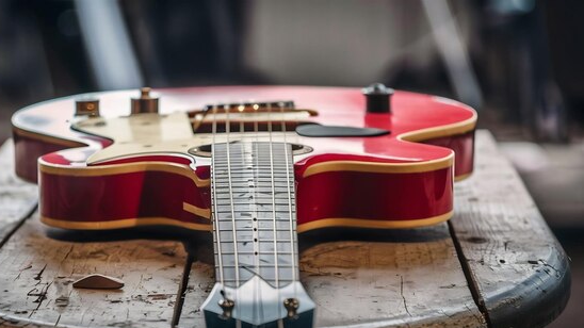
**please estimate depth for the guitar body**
1193 millimeters

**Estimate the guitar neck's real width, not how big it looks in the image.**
58 millimeters

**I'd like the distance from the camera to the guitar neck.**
1086 millimeters

